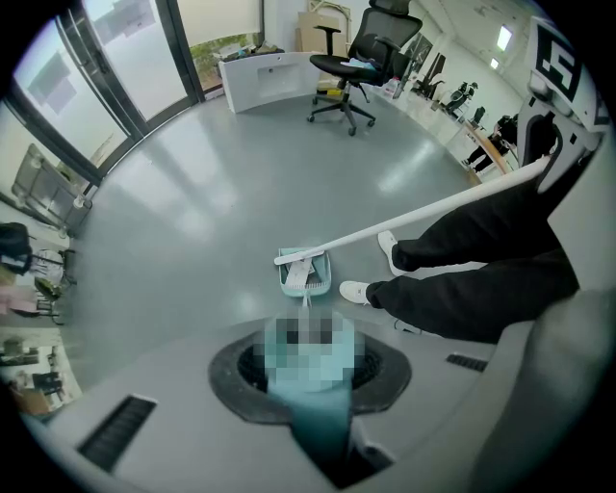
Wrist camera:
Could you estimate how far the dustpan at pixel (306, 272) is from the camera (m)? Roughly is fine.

roughly 0.69 metres

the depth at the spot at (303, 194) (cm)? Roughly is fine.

roughly 84 centimetres

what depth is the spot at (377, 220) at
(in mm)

roughly 853 millimetres

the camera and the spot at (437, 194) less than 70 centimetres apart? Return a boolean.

false

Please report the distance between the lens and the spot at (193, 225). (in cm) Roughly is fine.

roughly 71 centimetres

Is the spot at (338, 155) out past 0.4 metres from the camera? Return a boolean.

true

